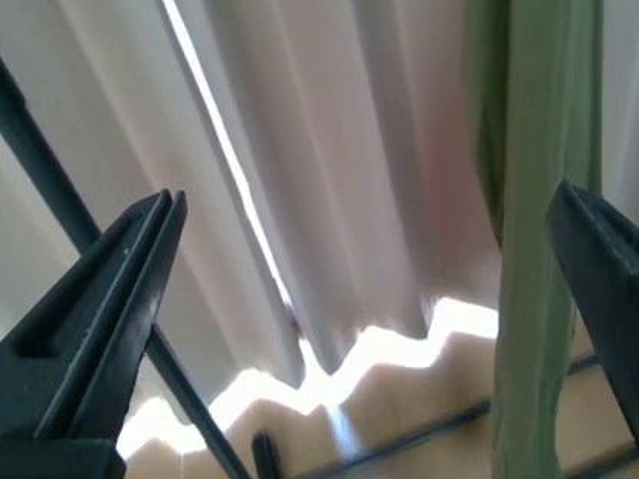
As for point <374, 57> and point <420, 435>, the farther away is point <420, 435>.
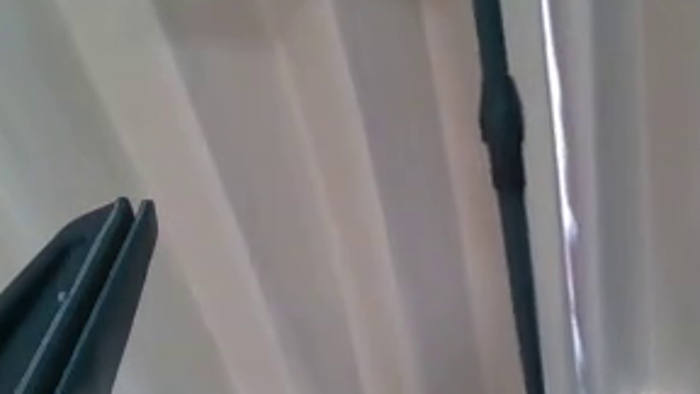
As for point <511, 329> and point <382, 25>, the farther away is point <511, 329>.
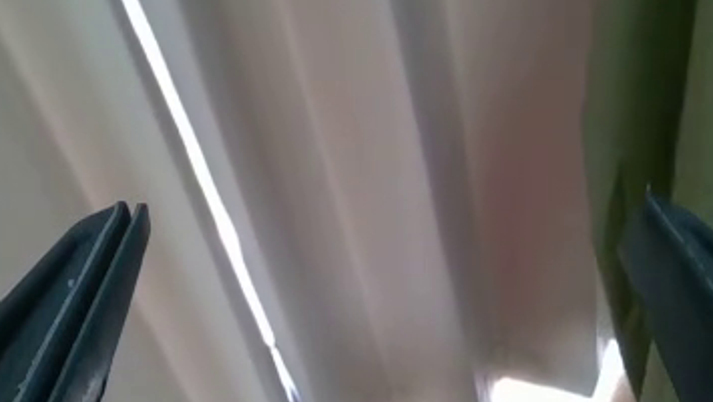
As for point <551, 350> and point <161, 131>, the farther away is point <551, 350>.
